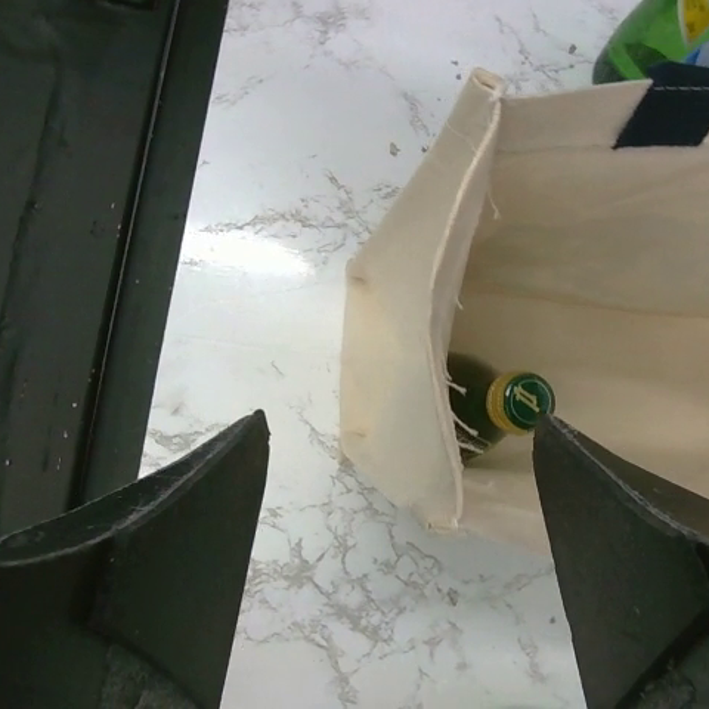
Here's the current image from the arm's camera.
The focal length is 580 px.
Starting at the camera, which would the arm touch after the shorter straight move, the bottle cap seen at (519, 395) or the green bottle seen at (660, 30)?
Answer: The bottle cap.
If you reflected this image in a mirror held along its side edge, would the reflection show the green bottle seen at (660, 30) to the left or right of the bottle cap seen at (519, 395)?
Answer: Left.
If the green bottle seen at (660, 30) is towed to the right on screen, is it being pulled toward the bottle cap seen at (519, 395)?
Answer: No.
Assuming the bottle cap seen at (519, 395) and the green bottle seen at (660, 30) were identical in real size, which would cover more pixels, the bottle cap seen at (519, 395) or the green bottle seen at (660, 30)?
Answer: The bottle cap.
